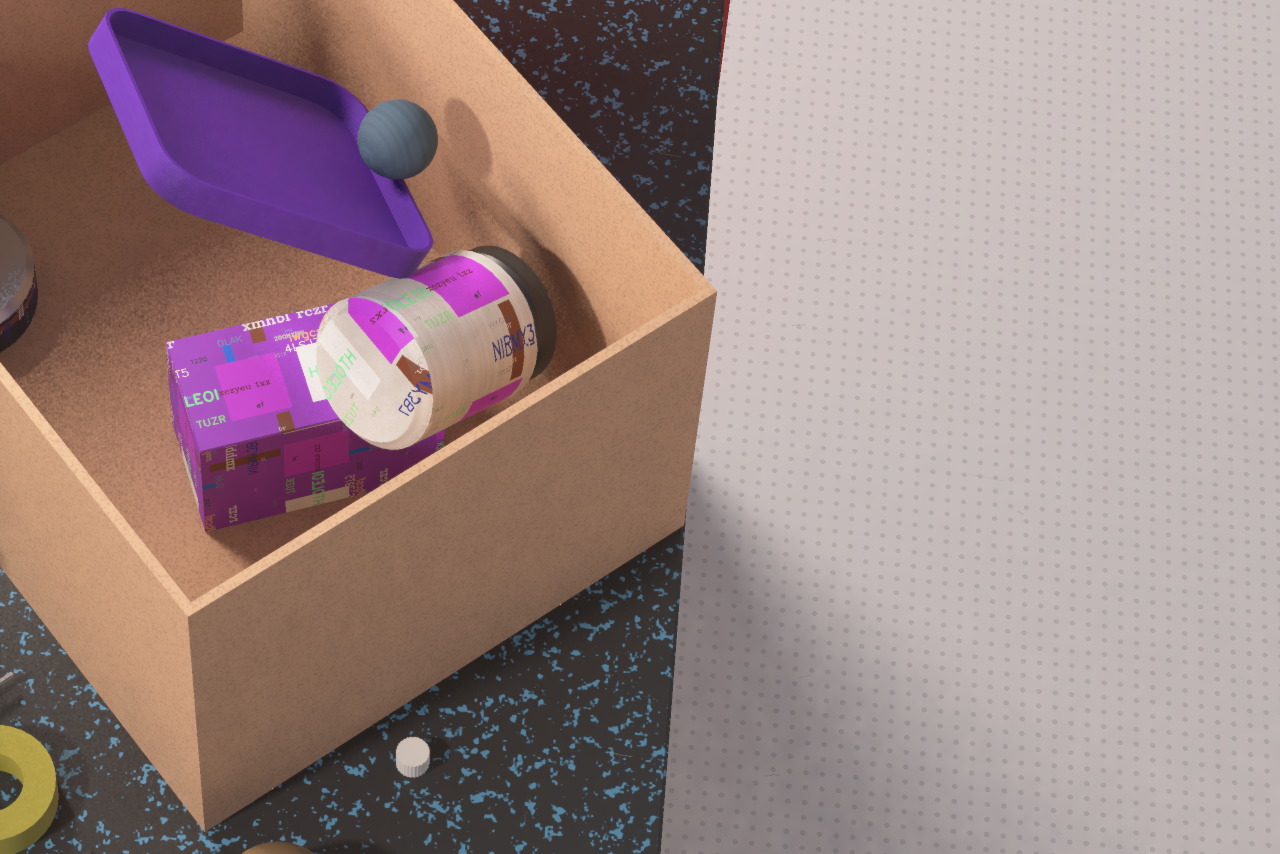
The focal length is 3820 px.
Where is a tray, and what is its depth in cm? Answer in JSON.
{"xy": [254, 144], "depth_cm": 187.3}
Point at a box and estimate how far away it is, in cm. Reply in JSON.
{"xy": [269, 424], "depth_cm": 190.7}
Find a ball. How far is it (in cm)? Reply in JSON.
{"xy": [397, 139], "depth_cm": 187.5}
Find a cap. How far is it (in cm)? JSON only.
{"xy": [412, 757], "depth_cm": 189.4}
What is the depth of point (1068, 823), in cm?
275.1
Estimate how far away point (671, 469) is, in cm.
192.3
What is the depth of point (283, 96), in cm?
193.6
